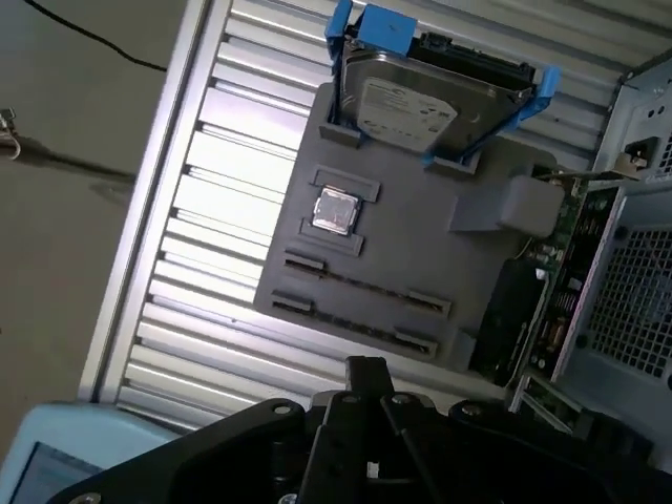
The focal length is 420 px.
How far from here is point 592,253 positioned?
317 millimetres

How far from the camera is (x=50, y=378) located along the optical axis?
1.184 meters

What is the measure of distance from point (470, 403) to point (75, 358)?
4.409 ft

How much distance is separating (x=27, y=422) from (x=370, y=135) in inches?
14.45

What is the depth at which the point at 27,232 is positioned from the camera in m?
1.165

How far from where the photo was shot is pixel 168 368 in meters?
0.371

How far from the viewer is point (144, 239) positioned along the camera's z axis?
36.7cm

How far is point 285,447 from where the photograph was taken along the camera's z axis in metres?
0.103

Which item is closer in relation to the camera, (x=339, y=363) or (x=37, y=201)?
(x=339, y=363)

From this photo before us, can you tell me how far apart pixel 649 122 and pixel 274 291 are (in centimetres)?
33.1

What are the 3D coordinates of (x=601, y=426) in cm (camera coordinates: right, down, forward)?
(15.1, 9.7, 23.5)

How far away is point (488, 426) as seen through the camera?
0.331 ft

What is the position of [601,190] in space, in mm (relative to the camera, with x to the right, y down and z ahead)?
(213, -53, 331)

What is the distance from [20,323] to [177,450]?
1.408 meters

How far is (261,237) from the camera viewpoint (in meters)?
0.366

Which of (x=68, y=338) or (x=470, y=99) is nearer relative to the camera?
(x=470, y=99)

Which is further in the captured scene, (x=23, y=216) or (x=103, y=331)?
(x=23, y=216)
